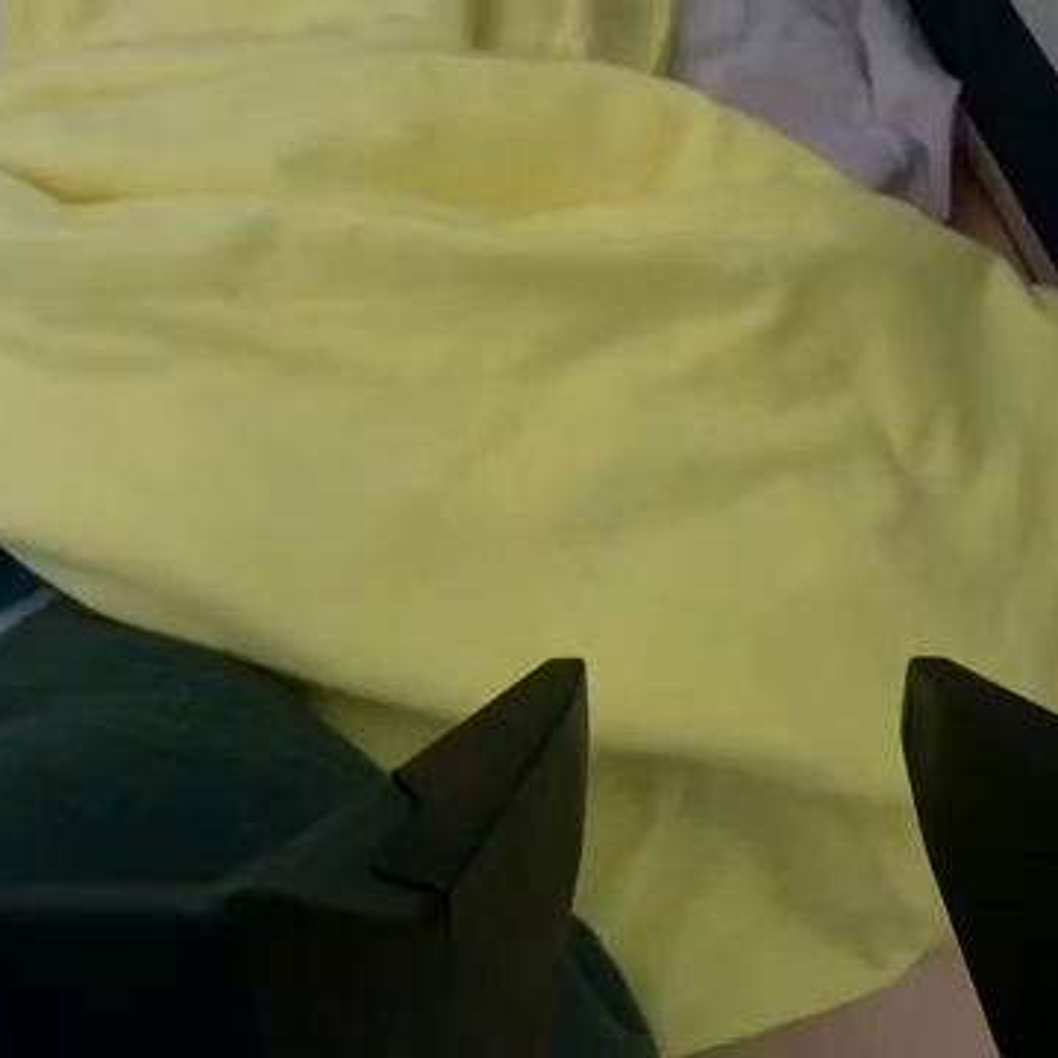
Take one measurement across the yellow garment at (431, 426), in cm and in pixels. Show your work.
Physical span ≈ 16.5 cm
Endpoints: (273, 665), (660, 83)
Apparent span = sqrt((660 - 273)^2 + (665 - 83)^2) = 699 px
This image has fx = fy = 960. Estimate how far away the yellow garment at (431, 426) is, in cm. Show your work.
Depth = focal length * physical span / apparent span = 960 * 16.5 / 699 = 22.7 cm
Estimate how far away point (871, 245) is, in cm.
21.7
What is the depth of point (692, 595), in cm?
20.4
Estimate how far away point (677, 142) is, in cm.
23.2
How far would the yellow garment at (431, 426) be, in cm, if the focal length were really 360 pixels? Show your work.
Depth = focal length * physical span / apparent span = 360 * 16.5 / 699 = 8.5 cm
